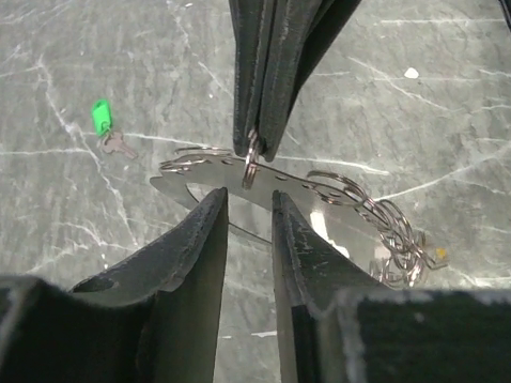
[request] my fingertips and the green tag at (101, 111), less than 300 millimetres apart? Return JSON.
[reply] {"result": false}
